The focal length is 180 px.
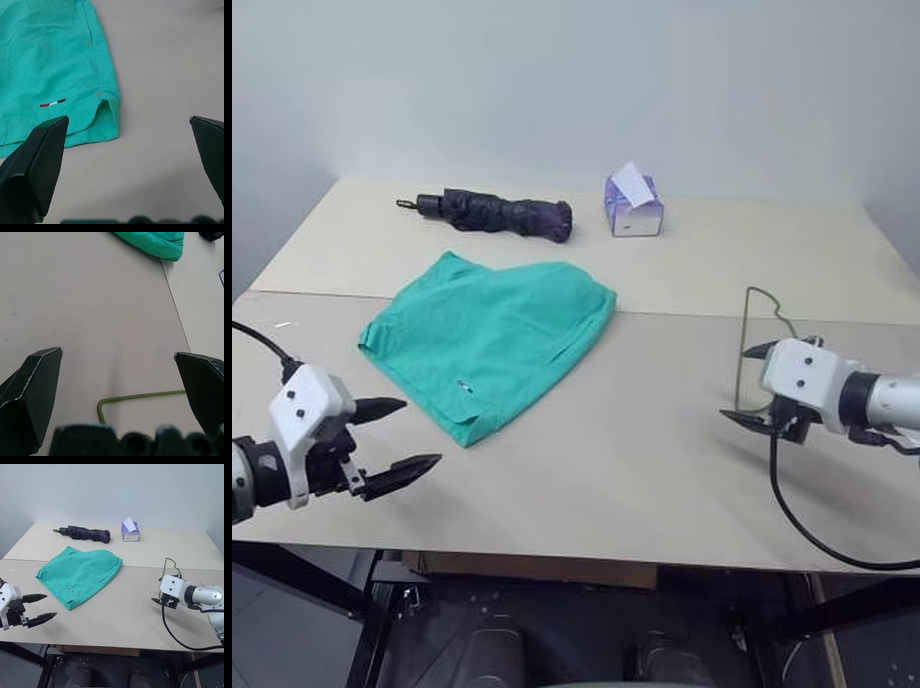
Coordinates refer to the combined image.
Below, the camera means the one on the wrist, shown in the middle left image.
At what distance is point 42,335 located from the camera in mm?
148

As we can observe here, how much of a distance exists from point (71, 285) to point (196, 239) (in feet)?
1.22

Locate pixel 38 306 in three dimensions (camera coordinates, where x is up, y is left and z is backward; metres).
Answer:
(0.031, 0.061, -0.152)

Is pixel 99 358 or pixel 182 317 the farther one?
pixel 182 317

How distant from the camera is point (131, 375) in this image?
0.20m

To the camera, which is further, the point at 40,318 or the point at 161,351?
the point at 161,351

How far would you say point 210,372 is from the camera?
0.07m

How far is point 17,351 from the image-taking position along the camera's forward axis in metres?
0.13

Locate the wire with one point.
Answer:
(141, 395)

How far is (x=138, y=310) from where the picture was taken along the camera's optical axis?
0.23 metres

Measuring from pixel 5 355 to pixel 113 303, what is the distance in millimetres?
124

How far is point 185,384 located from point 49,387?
65 millimetres

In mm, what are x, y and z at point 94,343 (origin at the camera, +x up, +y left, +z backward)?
(1, 17, -179)

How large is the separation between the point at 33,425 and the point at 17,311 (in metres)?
0.11

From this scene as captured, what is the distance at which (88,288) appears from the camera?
0.19 metres

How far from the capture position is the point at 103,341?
0.19 metres

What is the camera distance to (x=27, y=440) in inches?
2.49

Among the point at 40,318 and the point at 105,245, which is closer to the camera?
the point at 40,318
